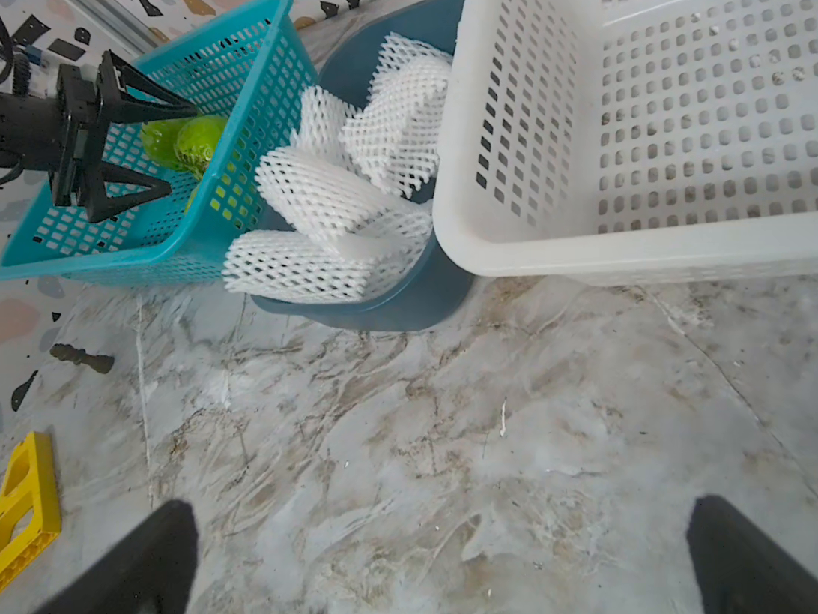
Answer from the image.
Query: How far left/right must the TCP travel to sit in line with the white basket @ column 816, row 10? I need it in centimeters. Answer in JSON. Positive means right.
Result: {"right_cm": 20.8}
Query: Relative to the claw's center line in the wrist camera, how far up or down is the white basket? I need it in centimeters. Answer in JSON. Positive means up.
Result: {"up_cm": 6.8}
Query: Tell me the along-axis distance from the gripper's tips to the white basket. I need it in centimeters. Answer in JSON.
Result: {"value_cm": 24.8}
